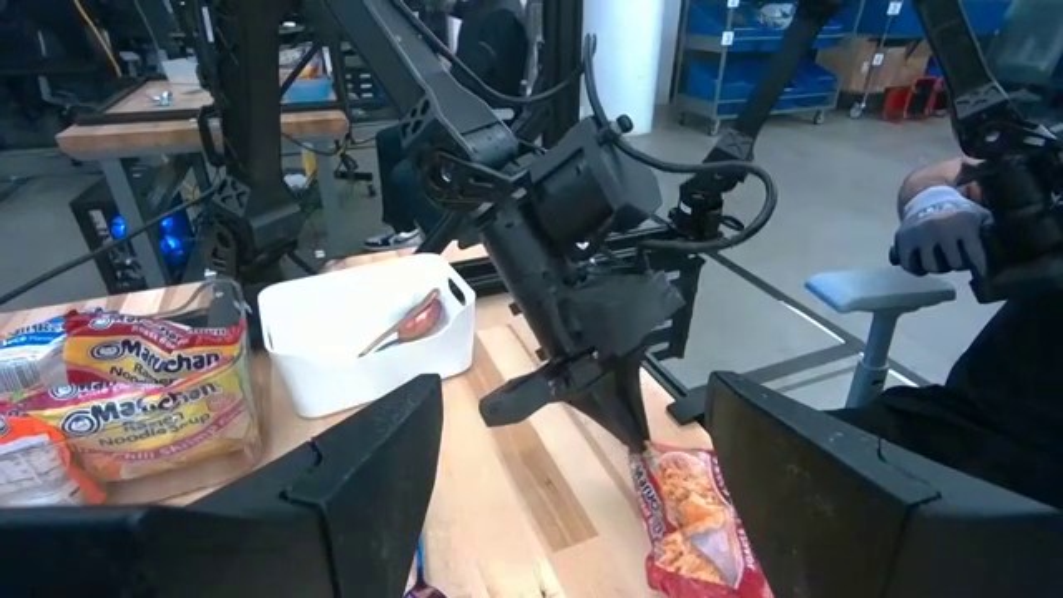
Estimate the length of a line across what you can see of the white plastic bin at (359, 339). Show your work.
True size ~ 19.5 cm
Edges: (270, 356), (476, 309)
Size in pixels = sqrt((476 - 270)**2 + (356 - 309)**2) = 211 px
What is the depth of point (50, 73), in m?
3.64
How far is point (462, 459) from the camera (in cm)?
46.8
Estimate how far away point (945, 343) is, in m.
2.16
